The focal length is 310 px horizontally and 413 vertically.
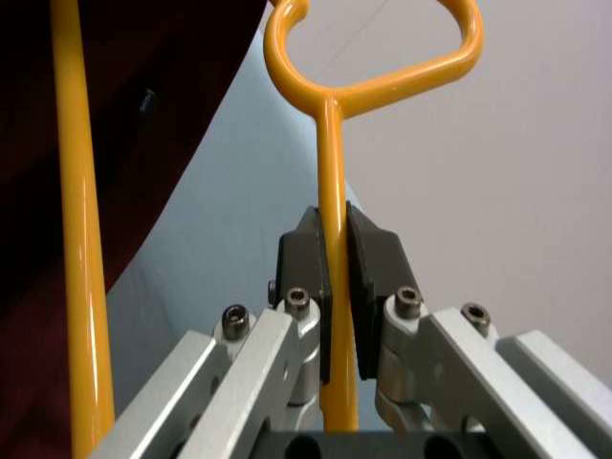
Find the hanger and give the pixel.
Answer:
[331,143]

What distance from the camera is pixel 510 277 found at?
60.8 cm

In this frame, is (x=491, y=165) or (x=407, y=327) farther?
(x=491, y=165)

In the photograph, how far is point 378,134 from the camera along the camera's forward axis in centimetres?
65.5

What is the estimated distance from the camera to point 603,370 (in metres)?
0.579

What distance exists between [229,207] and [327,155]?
0.449 meters

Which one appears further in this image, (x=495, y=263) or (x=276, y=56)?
(x=495, y=263)

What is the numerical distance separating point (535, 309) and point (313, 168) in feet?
1.586

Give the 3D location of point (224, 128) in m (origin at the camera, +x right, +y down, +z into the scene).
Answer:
(-0.142, -0.141, 0.564)

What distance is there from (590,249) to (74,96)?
0.789m

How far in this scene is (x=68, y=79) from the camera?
0.117m

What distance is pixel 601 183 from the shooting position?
0.577 metres

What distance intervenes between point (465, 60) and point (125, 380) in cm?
44.5

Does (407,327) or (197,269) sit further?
(197,269)

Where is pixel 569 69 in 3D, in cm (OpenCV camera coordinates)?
(51.0, -23.3, 58.5)

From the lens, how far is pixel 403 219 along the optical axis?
644 mm

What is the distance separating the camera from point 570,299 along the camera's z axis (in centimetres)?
58.9

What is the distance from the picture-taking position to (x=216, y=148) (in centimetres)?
56.4
